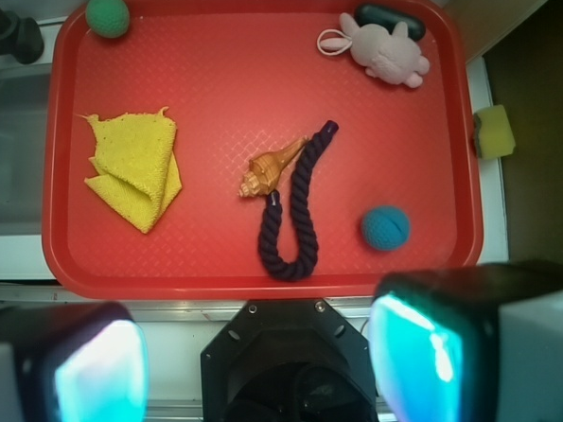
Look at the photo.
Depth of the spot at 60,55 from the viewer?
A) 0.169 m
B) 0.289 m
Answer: B) 0.289 m
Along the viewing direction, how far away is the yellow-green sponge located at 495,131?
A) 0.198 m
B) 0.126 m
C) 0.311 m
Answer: C) 0.311 m
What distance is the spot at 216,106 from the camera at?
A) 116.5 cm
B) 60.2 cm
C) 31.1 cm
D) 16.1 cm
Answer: C) 31.1 cm
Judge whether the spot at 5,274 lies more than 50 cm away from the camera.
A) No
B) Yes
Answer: A) No
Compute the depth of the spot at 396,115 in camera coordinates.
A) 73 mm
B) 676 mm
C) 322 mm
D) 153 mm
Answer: C) 322 mm
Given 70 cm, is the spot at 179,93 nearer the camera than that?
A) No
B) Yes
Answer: B) Yes
